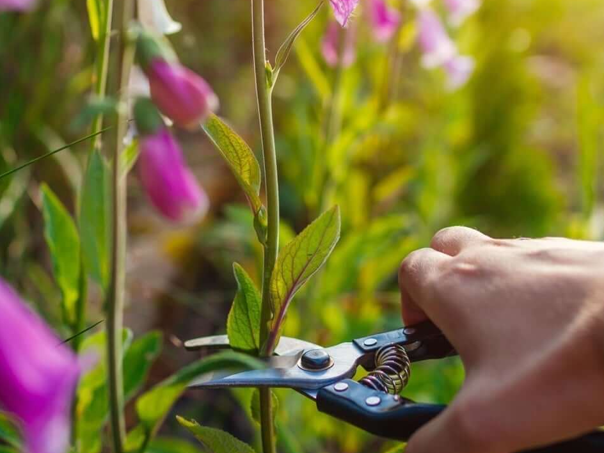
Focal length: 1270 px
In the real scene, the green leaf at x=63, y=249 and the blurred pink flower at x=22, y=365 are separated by 10 inches, point to point.
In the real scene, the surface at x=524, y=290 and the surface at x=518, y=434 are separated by 2 inches, point to point.
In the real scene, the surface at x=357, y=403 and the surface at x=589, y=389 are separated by 4 inches, point to point.
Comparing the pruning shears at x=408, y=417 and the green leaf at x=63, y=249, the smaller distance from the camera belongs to the pruning shears.
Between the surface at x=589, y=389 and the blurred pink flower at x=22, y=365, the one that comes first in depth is the blurred pink flower at x=22, y=365.
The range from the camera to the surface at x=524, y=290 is 15 inches.
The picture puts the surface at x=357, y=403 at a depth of 17 inches.
